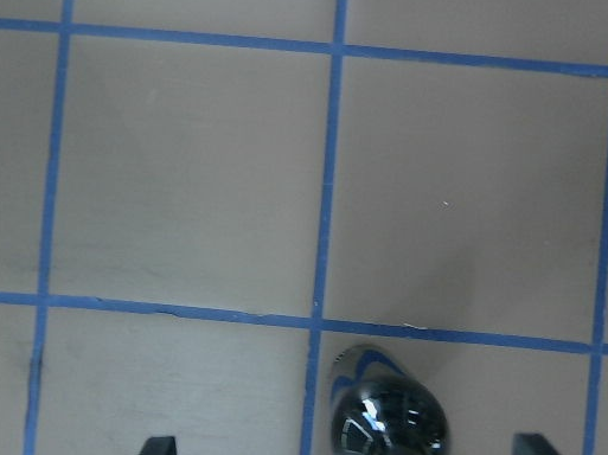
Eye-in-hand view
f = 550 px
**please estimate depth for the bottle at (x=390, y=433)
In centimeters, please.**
30.2 centimetres

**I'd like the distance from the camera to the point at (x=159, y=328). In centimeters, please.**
47.6 centimetres

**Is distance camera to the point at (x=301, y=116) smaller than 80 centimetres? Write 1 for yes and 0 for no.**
1

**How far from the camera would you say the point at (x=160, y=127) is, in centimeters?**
48.5 centimetres

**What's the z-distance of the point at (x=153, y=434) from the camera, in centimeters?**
47.1 centimetres

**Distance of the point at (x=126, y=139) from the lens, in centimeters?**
48.5 centimetres

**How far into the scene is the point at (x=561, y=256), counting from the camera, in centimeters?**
47.4 centimetres

